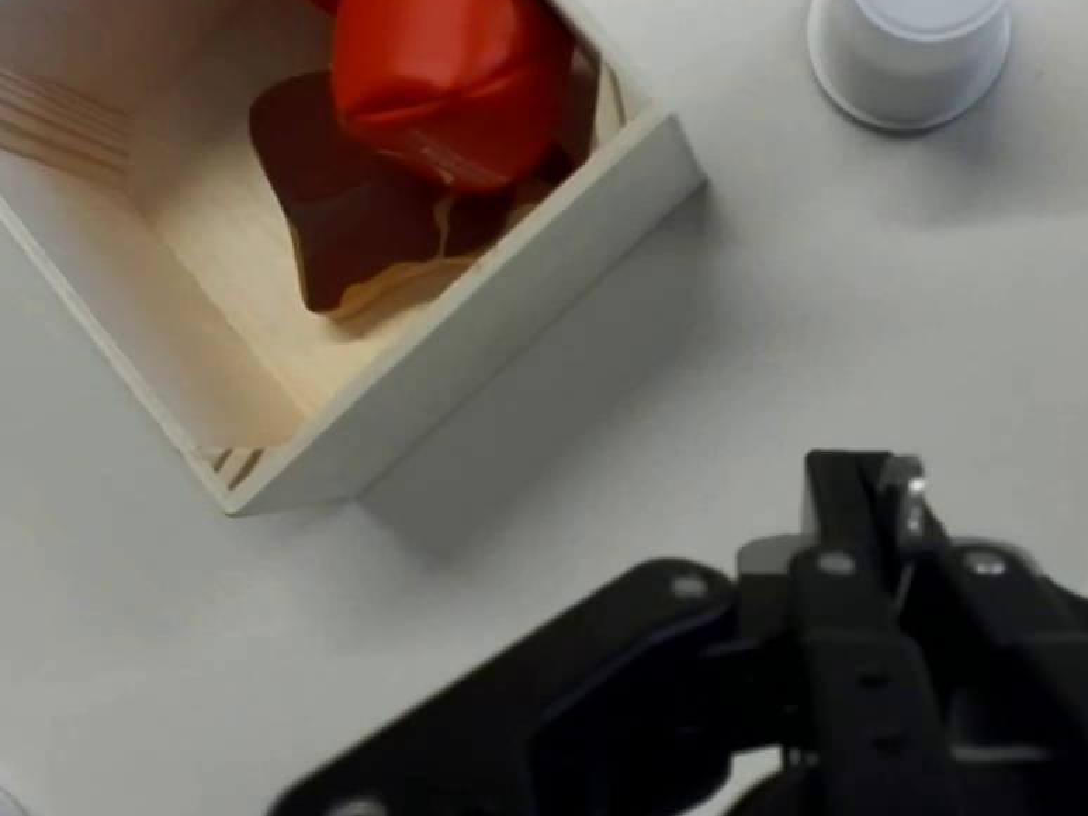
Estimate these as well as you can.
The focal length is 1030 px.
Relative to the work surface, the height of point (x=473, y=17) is 6cm.
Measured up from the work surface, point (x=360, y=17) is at 6cm.
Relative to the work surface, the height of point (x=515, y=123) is 5cm.
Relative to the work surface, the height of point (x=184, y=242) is 0cm.
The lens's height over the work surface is 27cm.
